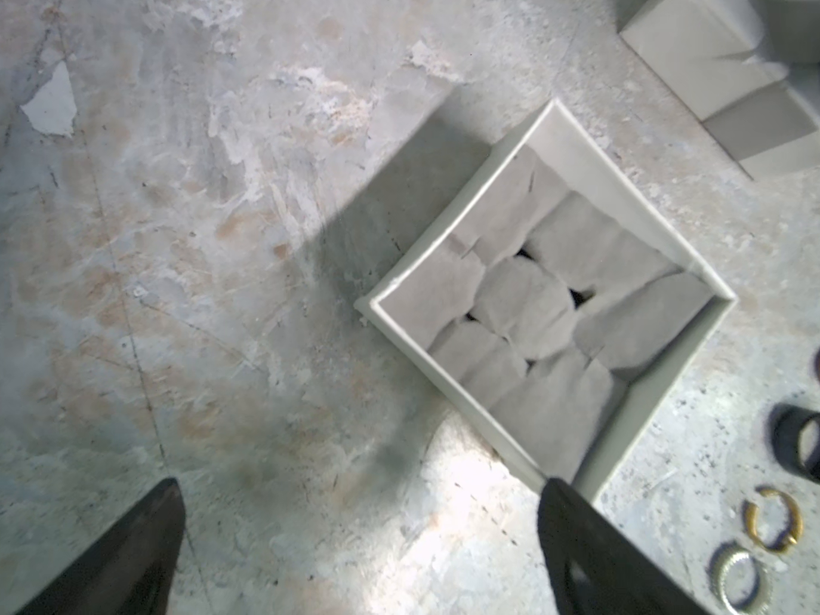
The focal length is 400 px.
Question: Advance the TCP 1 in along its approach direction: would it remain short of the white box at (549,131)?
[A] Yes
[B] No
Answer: A

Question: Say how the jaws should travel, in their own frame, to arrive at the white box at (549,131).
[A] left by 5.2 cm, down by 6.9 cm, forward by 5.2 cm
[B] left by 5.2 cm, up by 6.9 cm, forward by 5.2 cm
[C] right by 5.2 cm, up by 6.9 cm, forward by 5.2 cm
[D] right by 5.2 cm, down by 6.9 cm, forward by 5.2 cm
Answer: C

